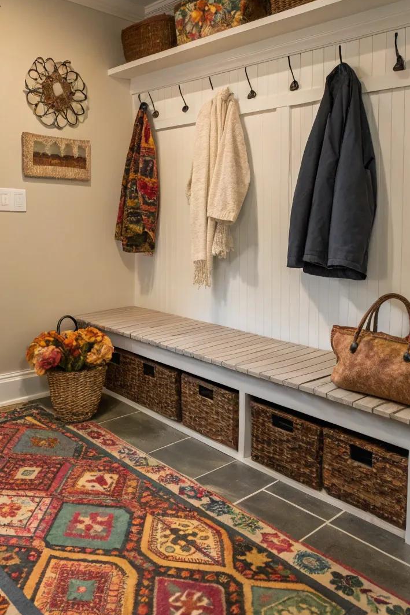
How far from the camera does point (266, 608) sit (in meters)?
1.58

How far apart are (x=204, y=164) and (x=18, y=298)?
129cm

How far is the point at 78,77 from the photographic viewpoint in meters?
3.38

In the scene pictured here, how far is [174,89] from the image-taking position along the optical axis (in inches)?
134

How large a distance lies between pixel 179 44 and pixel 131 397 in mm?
1967

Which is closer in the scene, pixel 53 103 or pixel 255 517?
pixel 255 517

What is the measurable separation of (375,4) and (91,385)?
85.5 inches

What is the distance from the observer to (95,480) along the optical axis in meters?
2.33

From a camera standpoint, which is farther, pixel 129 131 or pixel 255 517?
pixel 129 131

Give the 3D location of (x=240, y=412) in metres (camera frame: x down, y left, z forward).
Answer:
(0.47, -0.16, 2.54)

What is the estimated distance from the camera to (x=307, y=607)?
1.58 meters

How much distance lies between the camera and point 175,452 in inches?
104

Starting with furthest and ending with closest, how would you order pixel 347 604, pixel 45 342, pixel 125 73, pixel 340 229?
pixel 125 73
pixel 45 342
pixel 340 229
pixel 347 604

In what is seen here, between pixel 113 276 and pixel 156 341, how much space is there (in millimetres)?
984

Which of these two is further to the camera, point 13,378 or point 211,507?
point 13,378

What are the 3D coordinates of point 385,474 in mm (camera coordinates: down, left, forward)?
(583, -628, 1986)

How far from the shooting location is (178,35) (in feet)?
10.1

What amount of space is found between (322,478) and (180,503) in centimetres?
57

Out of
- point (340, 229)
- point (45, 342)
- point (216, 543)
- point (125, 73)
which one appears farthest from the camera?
point (125, 73)

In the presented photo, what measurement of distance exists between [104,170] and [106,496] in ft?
6.97

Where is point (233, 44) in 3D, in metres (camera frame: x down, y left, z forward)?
(-1.32, -0.14, 2.90)

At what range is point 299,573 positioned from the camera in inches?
68.6

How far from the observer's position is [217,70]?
310 centimetres
